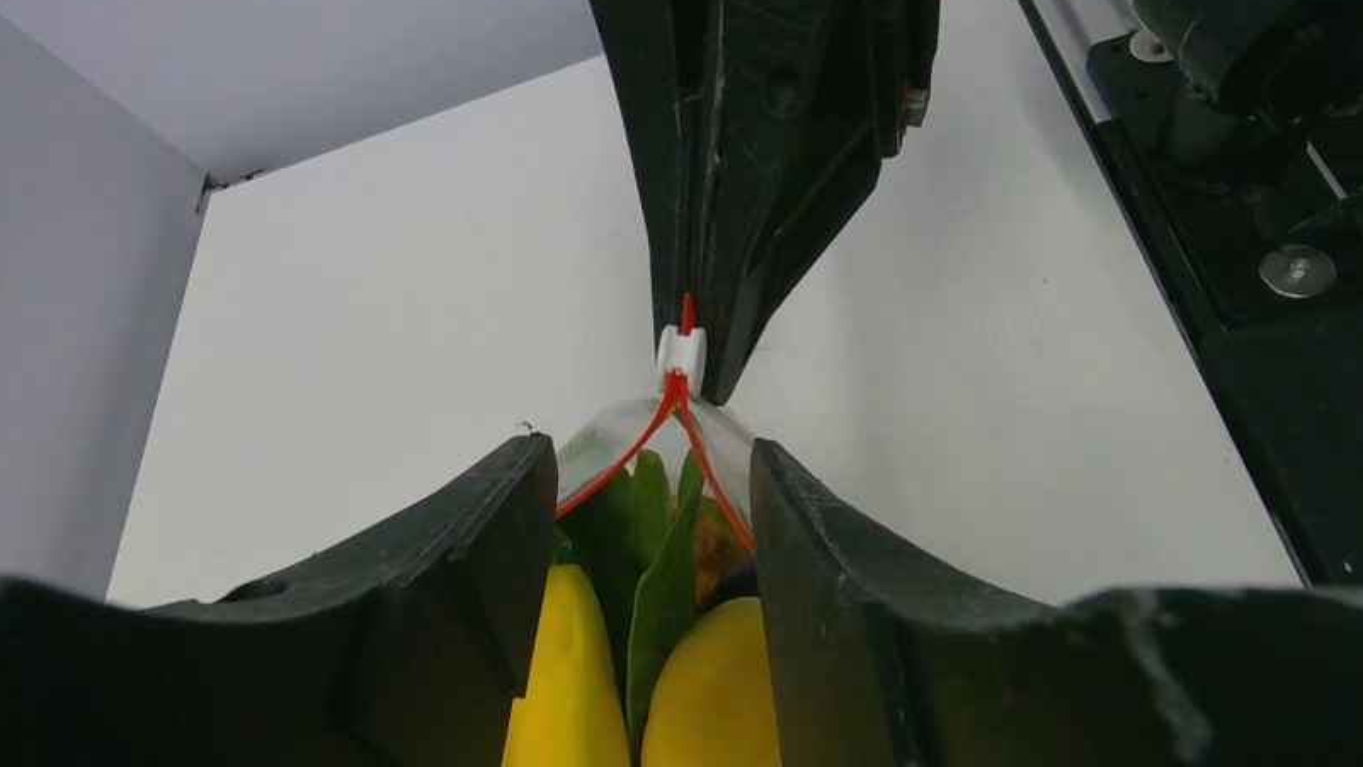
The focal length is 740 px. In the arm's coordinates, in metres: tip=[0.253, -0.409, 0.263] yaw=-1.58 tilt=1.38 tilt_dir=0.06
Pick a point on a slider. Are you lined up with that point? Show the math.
Slider: pixel (681, 356)
Going straight down, the gripper lands at: (834, 626)
Error right in the image ≈ 0.003 m
Error up in the image ≈ 0.027 m
Image right, in the arm's axes = (cos(yaw), sin(yaw)) = (cos(-1.58), sin(-1.58)) = (-0.009, -1.000)
Image up, in the arm's axes = (-sin(yaw), cos(yaw)) = (1.000, -0.009)
Move = error right × image right + error up × image up = 0.003 × (-0.009, -1.000) + 0.027 × (1.000, -0.009) = (0.027, -0.003) m
Target = tip + move = (0.253, -0.409) + (0.027, -0.003) = (0.280, -0.412) m
Length of the move = √(0.027² + (-0.003)²) = 0.027 m
Lined up (within 0.02 m)? 0.027 ≥ 0.02, so no
